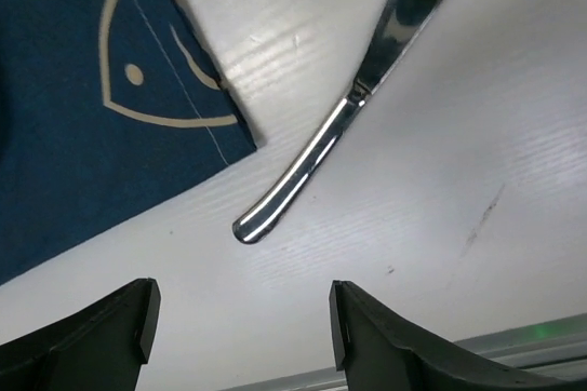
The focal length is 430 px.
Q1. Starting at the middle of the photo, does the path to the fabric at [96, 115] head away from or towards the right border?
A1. Away from.

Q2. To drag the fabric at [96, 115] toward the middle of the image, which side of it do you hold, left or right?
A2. Right.

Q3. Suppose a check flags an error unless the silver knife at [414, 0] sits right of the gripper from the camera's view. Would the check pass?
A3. Yes.

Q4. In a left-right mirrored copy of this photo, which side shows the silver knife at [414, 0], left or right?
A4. Left.

